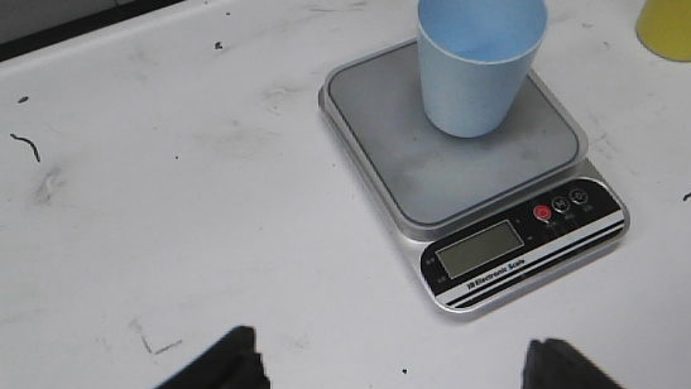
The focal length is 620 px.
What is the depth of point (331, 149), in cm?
45.1
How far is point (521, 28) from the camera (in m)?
0.373
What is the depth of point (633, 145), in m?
0.462
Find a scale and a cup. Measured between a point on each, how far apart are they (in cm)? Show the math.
Scale: at (495, 212), depth ~ 40.5 cm
Cup: at (481, 15), depth ~ 38.7 cm
Difference in the image plane ~ 12.2 cm
Depth difference = 40.5 - 38.7 = 1.8 cm
Distance = sqrt(difference in the image plane**2 + depth difference**2) = sqrt(12.2**2 + 1.8**2) = 12.3 cm
